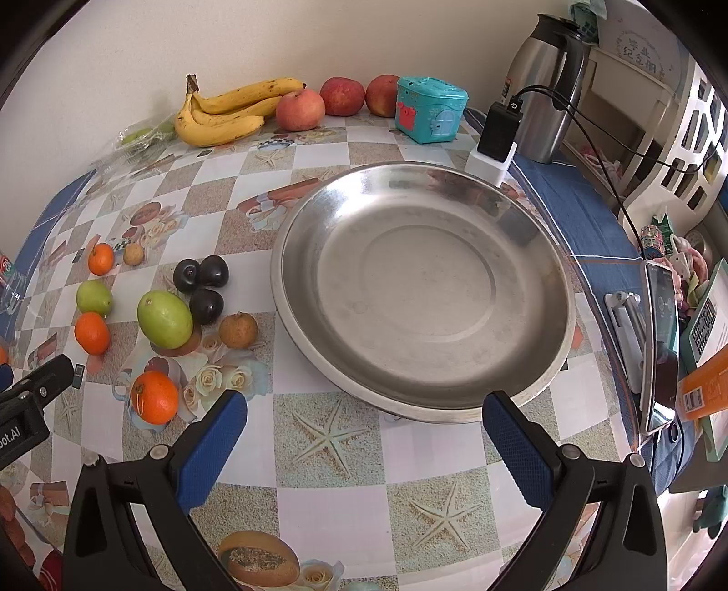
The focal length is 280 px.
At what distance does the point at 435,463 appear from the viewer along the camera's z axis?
15.0cm

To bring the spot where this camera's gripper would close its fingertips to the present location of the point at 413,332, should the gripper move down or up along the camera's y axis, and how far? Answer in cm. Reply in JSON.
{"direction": "up", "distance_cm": 2.3}

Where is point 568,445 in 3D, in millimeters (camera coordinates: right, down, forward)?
(63, 41, 61)

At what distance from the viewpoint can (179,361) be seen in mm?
175

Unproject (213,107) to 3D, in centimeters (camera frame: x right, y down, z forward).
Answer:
(-24.3, -33.5, 31.4)

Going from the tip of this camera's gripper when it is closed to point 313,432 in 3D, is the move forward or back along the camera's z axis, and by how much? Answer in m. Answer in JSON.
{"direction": "forward", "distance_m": 0.030}

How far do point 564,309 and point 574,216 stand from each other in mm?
210

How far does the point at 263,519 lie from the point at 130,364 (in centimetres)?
16.2

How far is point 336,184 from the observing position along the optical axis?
22.5 centimetres

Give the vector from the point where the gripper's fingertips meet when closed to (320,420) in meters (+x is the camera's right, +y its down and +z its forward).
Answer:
(-0.027, 0.030, 0.034)

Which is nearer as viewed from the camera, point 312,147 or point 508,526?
point 508,526

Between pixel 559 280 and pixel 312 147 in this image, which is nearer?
pixel 559 280

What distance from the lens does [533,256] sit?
214mm

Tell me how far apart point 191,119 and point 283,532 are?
20.93 inches

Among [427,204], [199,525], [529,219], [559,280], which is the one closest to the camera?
[199,525]

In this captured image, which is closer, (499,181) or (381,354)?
(381,354)

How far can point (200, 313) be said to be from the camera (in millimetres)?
179

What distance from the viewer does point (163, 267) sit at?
217 mm

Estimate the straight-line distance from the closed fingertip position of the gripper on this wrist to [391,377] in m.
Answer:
0.05

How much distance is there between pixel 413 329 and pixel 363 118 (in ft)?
1.20

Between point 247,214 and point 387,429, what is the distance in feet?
0.75

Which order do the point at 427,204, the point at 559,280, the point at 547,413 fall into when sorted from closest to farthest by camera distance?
1. the point at 547,413
2. the point at 559,280
3. the point at 427,204

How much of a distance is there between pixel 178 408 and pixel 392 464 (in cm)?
15.1

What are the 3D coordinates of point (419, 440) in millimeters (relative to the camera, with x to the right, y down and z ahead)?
(35, 79, 158)

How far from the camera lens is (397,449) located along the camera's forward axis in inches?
6.11

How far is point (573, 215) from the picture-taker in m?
0.28

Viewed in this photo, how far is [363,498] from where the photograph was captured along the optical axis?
0.458ft
